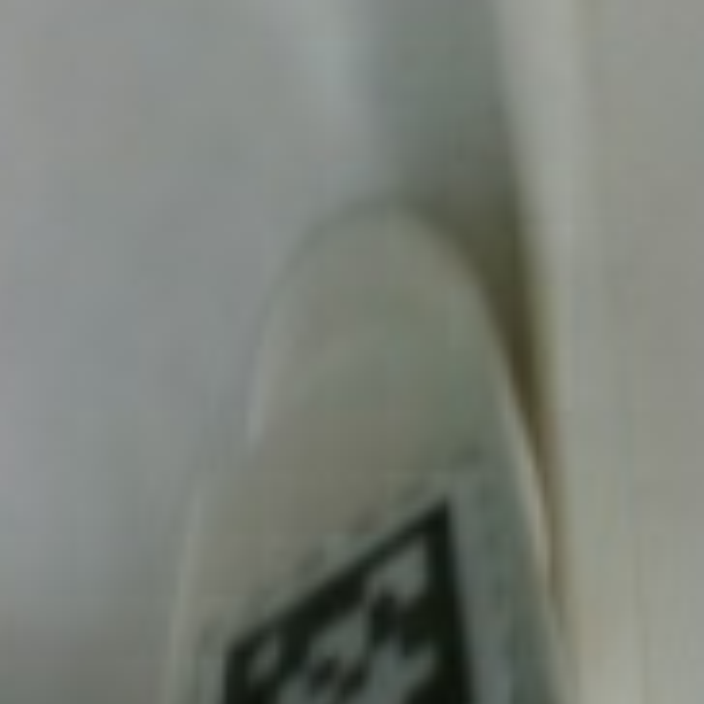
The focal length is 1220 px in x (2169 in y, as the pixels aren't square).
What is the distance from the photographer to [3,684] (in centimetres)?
15.7

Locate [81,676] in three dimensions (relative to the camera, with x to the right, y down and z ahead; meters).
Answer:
(-0.035, 0.023, 0.157)

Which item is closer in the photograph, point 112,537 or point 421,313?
point 421,313

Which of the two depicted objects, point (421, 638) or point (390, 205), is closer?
point (421, 638)

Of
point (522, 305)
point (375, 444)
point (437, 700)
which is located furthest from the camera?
point (522, 305)

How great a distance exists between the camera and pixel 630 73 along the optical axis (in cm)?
11.9

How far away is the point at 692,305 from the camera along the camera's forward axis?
12.4 cm

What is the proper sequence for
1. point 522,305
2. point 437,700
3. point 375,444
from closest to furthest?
point 437,700
point 375,444
point 522,305

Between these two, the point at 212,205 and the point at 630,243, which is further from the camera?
the point at 212,205

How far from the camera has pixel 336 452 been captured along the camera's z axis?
11.3 centimetres

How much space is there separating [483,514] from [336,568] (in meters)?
0.012

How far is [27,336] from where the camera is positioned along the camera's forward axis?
0.489 ft

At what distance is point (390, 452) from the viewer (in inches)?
4.28

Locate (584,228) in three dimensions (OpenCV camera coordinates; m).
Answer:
(0.023, -0.007, 0.122)

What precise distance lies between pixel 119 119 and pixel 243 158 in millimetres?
15

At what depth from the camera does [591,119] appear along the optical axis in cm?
12.0

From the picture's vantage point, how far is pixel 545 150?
12.0cm

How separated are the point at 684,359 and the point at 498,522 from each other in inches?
1.42

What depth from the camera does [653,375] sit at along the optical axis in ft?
0.410

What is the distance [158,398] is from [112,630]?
0.019 m

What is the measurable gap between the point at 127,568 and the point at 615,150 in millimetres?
69

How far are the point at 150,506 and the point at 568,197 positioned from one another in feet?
0.197

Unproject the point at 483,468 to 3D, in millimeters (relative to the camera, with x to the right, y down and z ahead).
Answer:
(11, 6, 105)
